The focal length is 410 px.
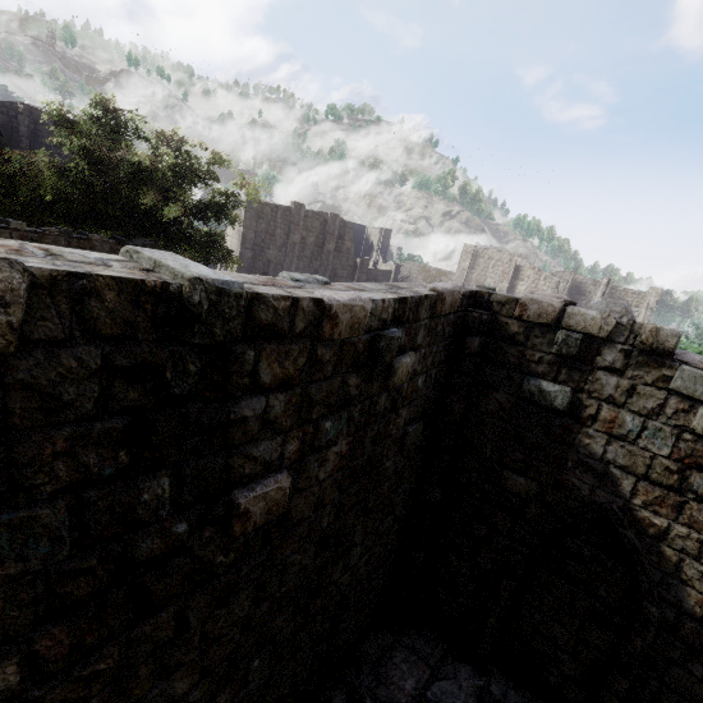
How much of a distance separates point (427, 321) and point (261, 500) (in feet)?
10.1

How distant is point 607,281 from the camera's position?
4856cm

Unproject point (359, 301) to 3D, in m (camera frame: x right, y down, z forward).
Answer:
(0.07, -0.43, 3.53)

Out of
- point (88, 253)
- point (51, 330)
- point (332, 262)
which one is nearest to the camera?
point (51, 330)

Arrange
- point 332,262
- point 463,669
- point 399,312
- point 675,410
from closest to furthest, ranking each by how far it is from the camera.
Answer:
point 399,312, point 675,410, point 463,669, point 332,262

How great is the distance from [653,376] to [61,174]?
24.5m

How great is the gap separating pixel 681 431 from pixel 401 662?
624 cm

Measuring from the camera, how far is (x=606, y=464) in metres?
6.13

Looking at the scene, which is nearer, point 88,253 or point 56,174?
point 88,253

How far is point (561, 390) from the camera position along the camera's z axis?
626 centimetres

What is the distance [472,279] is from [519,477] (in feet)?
146

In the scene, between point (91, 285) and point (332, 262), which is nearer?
point (91, 285)

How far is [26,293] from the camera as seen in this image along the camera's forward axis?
1.60 meters

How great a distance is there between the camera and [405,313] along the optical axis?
15.1 ft

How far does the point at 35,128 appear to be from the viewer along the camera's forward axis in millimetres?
33497

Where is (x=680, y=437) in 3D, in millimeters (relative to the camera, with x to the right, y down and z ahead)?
(4544, 1193, 5600)

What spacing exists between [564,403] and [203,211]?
83.5ft

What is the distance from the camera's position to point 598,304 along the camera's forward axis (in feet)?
20.3

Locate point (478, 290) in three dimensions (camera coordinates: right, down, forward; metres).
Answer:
(2.15, -1.02, 6.91)

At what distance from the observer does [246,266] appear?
43.9m

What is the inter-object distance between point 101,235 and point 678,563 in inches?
934

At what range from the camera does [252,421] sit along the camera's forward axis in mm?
3039

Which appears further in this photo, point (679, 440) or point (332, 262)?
point (332, 262)
